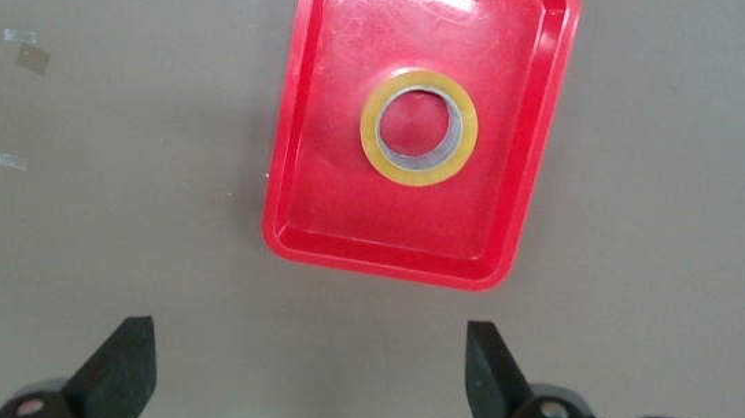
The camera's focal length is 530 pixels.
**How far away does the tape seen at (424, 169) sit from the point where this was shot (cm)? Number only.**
52.6

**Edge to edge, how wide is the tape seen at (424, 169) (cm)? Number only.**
11.0

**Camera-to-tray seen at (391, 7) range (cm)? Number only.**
52.4

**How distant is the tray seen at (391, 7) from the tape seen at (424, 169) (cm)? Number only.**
16.3

